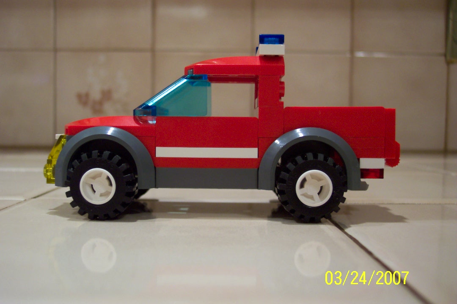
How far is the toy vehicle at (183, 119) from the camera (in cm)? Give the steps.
Opposite edges: (48, 155), (400, 159)
Actual size ≈ 12.1 cm
Size in pixels = √((400 − 48)² + (159 − 155)²) = 352 px
Focal length ≈ 480 px
Depth = focal length × actual size / size in pixels = 480 × 12.1 / 352 = 16.5 cm
